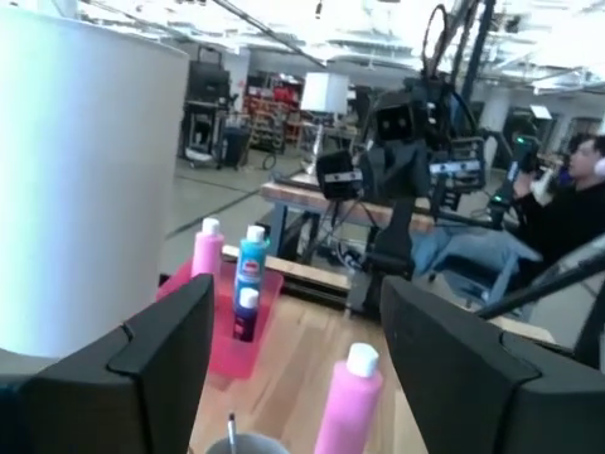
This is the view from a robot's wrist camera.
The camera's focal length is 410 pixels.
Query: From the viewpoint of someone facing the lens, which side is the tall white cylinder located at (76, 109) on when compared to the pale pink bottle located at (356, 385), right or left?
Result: right
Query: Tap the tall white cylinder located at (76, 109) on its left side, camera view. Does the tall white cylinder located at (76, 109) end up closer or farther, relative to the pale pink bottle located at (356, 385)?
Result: closer
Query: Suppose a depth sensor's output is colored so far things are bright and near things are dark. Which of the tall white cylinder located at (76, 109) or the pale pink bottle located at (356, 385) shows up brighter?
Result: the pale pink bottle
